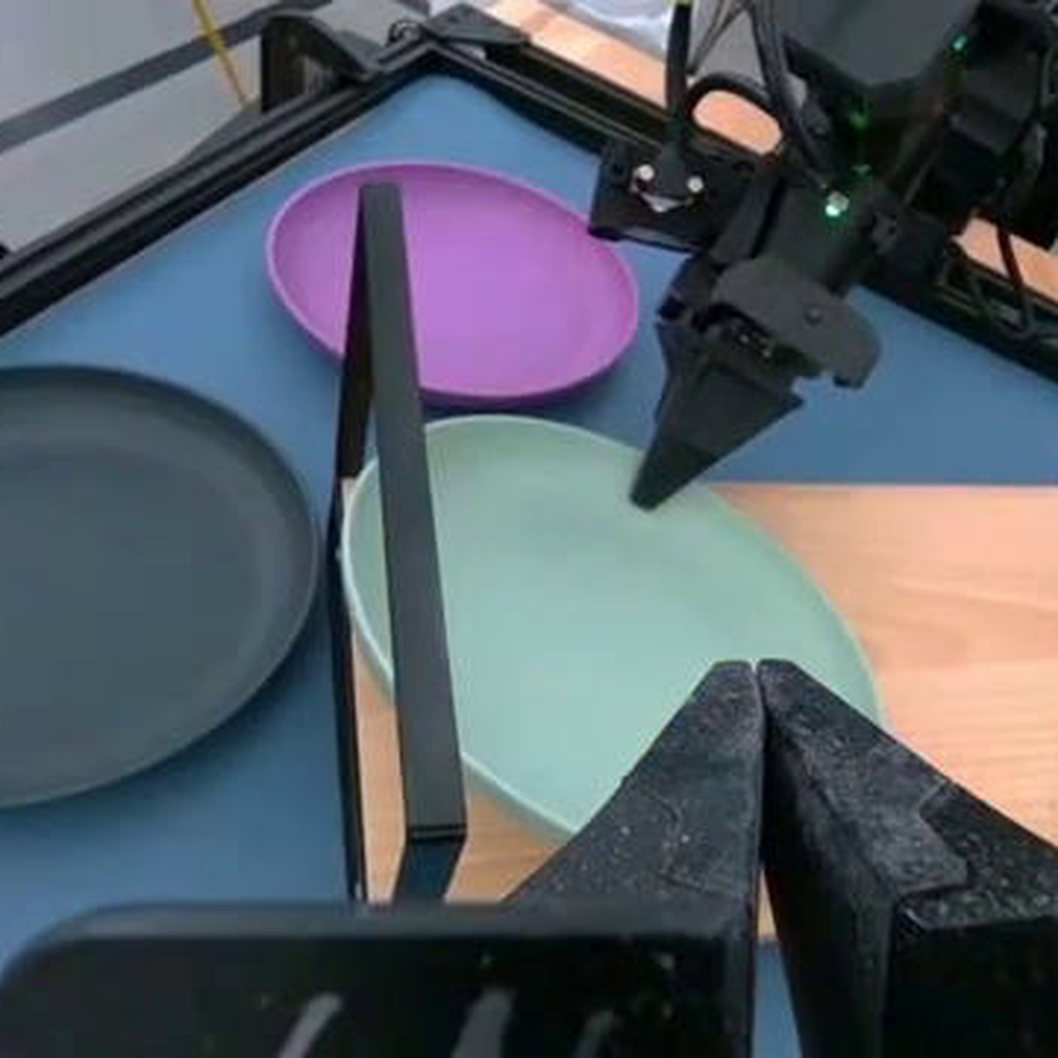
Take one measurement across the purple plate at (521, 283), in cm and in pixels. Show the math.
Real size ≈ 19.5 cm
Edge pixels: (290, 202), (617, 357)
Size in the image = √((617 - 290)² + (357 - 202)²) = 362 px
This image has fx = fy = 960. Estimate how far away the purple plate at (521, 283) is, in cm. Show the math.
Depth = focal length × real size / size in the image = 960 × 19.5 / 362 = 51.7 cm
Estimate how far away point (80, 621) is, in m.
0.352
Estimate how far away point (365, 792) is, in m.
0.309
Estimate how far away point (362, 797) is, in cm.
30.9
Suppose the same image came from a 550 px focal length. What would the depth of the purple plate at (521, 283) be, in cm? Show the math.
Depth = focal length × real size / size in the image = 550 × 19.5 / 362 = 29.6 cm
